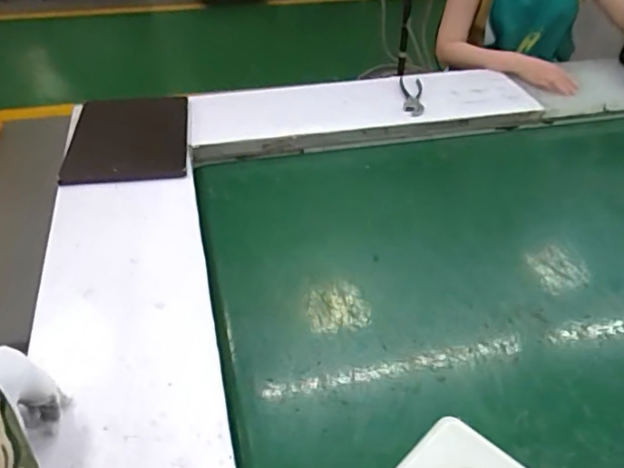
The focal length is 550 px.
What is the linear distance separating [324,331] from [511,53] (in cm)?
111.0

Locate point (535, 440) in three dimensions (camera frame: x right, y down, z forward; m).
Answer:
(0.288, 0.266, 0.712)

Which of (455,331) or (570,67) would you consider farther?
(570,67)

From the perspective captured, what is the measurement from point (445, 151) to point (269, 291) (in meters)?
0.634

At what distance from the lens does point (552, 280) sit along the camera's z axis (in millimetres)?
966

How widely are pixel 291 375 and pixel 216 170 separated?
1.904 ft

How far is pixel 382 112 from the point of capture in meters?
1.324

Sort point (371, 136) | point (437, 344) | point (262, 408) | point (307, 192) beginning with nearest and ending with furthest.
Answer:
point (262, 408), point (437, 344), point (307, 192), point (371, 136)

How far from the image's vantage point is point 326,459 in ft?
2.254

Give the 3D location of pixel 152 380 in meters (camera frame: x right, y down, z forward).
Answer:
(-0.204, 0.188, 0.710)

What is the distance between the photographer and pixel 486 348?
0.830 meters

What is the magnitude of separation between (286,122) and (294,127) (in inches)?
1.32

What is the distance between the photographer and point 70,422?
2.161 ft

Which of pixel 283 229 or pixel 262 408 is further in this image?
pixel 283 229

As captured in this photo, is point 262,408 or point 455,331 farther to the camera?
point 455,331

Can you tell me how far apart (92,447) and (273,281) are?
39.1 centimetres

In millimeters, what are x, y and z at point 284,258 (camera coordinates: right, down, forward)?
(-49, 43, 983)

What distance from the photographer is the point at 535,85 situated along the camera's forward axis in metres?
1.474

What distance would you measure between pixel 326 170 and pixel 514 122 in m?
0.515

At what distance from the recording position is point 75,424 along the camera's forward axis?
65.8 cm

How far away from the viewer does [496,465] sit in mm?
440

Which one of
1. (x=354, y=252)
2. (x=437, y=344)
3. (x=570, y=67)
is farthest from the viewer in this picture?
(x=570, y=67)

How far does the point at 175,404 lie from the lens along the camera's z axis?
0.683m
